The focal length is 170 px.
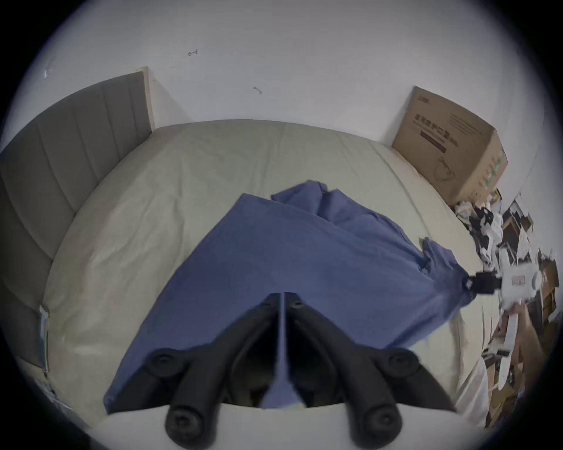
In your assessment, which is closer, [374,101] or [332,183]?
[332,183]

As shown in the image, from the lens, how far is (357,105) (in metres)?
0.71

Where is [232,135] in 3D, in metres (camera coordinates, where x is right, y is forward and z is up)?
(-0.191, 0.562, 0.346)

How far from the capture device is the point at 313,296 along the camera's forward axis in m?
0.22

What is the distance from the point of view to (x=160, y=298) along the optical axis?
7.18 inches

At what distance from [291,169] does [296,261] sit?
279mm

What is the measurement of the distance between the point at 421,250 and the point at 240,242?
41.4cm

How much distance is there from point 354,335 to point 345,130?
100.3cm

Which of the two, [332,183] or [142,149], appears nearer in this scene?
[332,183]

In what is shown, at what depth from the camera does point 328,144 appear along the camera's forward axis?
2.048 ft

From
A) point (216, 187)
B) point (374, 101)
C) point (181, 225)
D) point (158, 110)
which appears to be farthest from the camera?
point (374, 101)

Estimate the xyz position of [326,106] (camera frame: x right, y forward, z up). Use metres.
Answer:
(0.240, 0.724, 0.638)

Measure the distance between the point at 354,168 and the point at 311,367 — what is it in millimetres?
577

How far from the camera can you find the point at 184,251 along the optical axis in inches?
9.38

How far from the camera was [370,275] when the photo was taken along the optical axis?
0.26 m

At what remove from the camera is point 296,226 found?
0.30 m

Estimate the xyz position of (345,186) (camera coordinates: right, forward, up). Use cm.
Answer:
(17.3, 42.4, 10.7)

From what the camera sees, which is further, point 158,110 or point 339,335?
point 158,110

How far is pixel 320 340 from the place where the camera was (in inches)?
2.36

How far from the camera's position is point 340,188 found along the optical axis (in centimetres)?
41.2

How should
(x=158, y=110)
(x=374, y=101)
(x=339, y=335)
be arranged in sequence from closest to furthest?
(x=339, y=335), (x=158, y=110), (x=374, y=101)

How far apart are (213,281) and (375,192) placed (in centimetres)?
47.0

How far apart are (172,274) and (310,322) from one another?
0.745 feet
